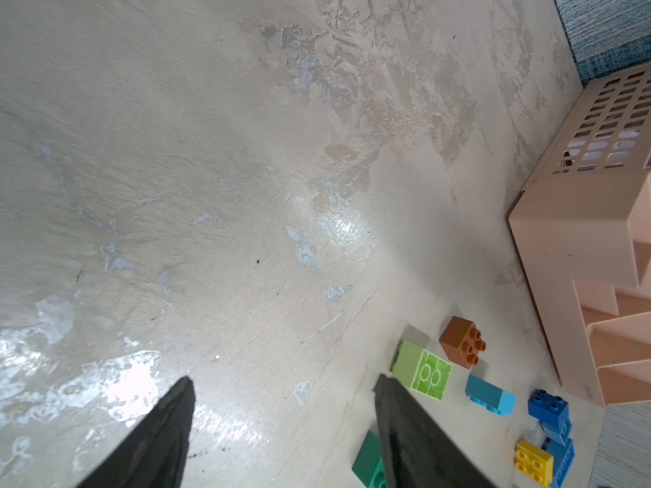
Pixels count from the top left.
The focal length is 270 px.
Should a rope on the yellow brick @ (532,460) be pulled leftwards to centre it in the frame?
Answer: yes
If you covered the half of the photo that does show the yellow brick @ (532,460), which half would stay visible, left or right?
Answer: left
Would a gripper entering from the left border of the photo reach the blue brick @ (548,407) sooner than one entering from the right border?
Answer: no
